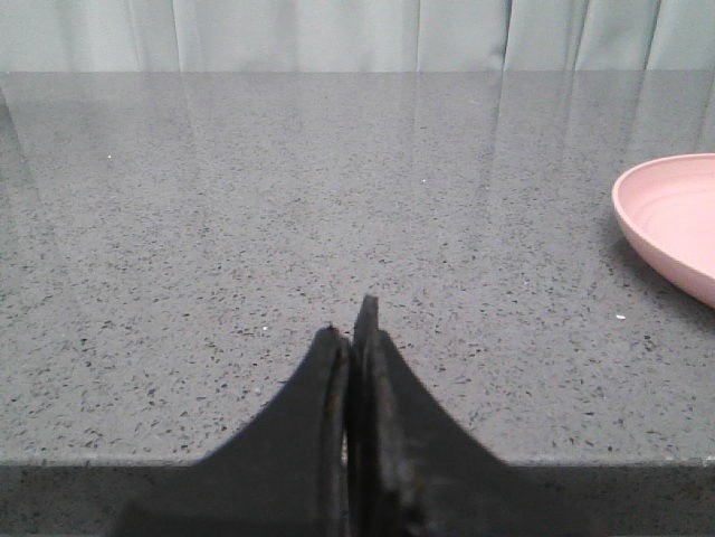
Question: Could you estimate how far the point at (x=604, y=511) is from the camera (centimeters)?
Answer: Close to 18.0cm.

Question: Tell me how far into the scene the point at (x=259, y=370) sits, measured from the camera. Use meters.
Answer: 0.219m, roughly.

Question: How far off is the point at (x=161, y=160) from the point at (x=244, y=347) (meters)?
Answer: Around 0.254m.

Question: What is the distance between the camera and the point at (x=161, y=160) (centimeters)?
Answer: Maybe 43.4cm.

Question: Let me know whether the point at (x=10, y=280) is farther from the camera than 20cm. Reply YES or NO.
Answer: YES

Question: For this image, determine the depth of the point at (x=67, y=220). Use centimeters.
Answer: Roughly 33.8cm.

